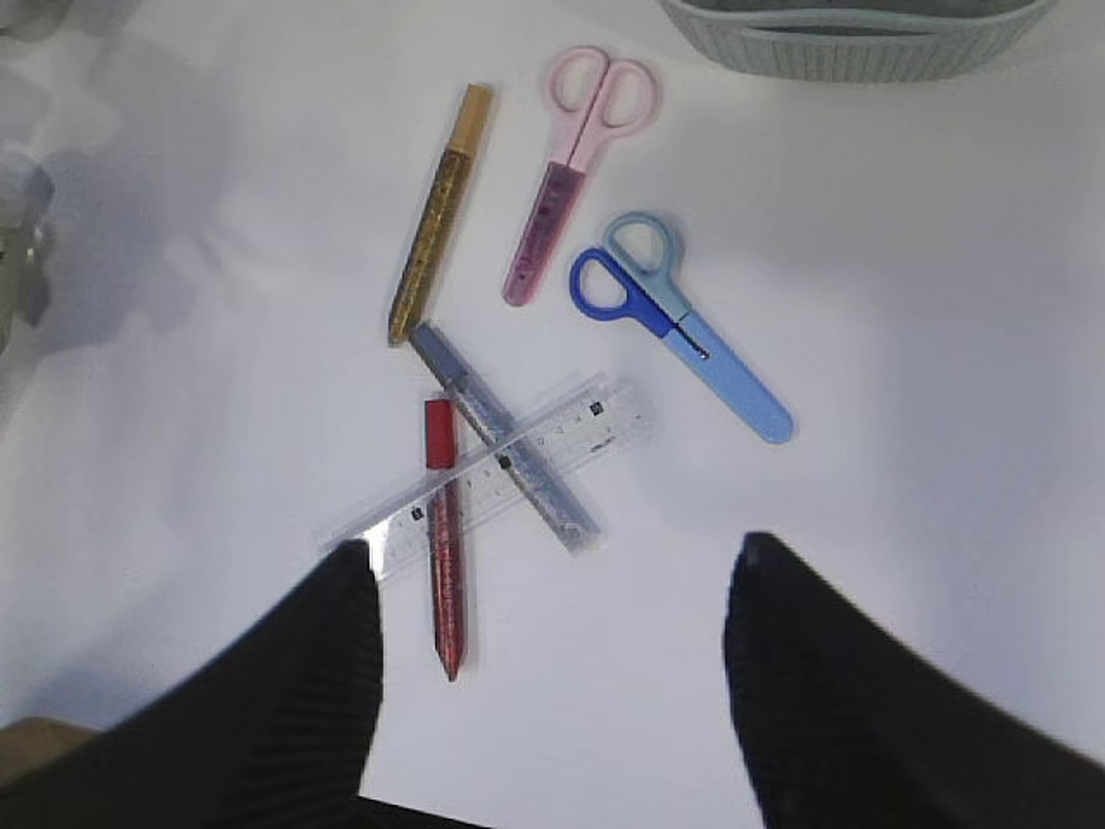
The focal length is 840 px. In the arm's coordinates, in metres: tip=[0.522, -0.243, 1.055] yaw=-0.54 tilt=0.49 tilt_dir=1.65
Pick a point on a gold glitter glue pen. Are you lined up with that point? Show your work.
Gold glitter glue pen: pixel (435, 215)
Where the gripper would land: (712, 419)
Error right in the image ≈ -0.130 m
Error up in the image ≈ 0.097 m
Image right, in the arm's axes = (cos(yaw), sin(yaw)) = (cos(-0.54), sin(-0.54)) = (0.858, -0.514)
Image up, in the arm's axes = (-sin(yaw), cos(yaw)) = (0.514, 0.858)
Move = error right · image right + error up · image up = -0.130 · (0.858, -0.514) + 0.097 · (0.514, 0.858) = (-0.062, 0.150) m
Target = tip + move = (0.522, -0.243) + (-0.062, 0.150) = (0.460, -0.093) m
Distance to move = √((-0.062)² + 0.150²) = 0.162 m
Lined up (within 0.02 m)? 0.162 ≥ 0.02, so no
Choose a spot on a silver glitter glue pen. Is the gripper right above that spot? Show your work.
Silver glitter glue pen: pixel (503, 434)
Where the gripper would land: (712, 419)
Error right in the image ≈ -0.096 m
Error up in the image ≈ -0.007 m
Image right, in the arm's axes = (cos(yaw), sin(yaw)) = (cos(-0.54), sin(-0.54)) = (0.858, -0.514)
Image up, in the arm's axes = (-sin(yaw), cos(yaw)) = (0.514, 0.858)
Move = error right · image right + error up · image up = -0.096 · (0.858, -0.514) + (-0.007) · (0.514, 0.858) = (-0.086, 0.043) m
Target = tip + move = (0.522, -0.243) + (-0.086, 0.043) = (0.436, -0.200) m
Distance to move = √((-0.086)² + 0.043²) = 0.096 m
Lined up (within 0.02 m)? 0.096 ≥ 0.02, so no
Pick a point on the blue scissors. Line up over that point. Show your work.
Blue scissors: pixel (682, 330)
Where the gripper would land: (712, 419)
Error right in the image ≈ -0.013 m
Error up in the image ≈ 0.040 m
Image right, in the arm's axes = (cos(yaw), sin(yaw)) = (cos(-0.54), sin(-0.54)) = (0.858, -0.514)
Image up, in the arm's axes = (-sin(yaw), cos(yaw)) = (0.514, 0.858)
Move = error right · image right + error up · image up = -0.013 · (0.858, -0.514) + 0.040 · (0.514, 0.858) = (0.009, 0.041) m
Target = tip + move = (0.522, -0.243) + (0.009, 0.041) = (0.531, -0.202) m
Distance to move = √(0.009² + 0.041²) = 0.042 m
Lined up already (within 0.02 m)? 0.042 ≥ 0.02, so no
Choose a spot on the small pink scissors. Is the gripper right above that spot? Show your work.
Small pink scissors: pixel (570, 164)
Where the gripper would land: (712, 419)
Error right in the image ≈ -0.066 m
Error up in the image ≈ 0.119 m
Image right, in the arm's axes = (cos(yaw), sin(yaw)) = (cos(-0.54), sin(-0.54)) = (0.858, -0.514)
Image up, in the arm's axes = (-sin(yaw), cos(yaw)) = (0.514, 0.858)
Move = error right · image right + error up · image up = -0.066 · (0.858, -0.514) + 0.119 · (0.514, 0.858) = (0.005, 0.136) m
Target = tip + move = (0.522, -0.243) + (0.005, 0.136) = (0.527, -0.107) m
Distance to move = √(0.005² + 0.136²) = 0.136 m
Lined up (within 0.02 m)? 0.136 ≥ 0.02, so no
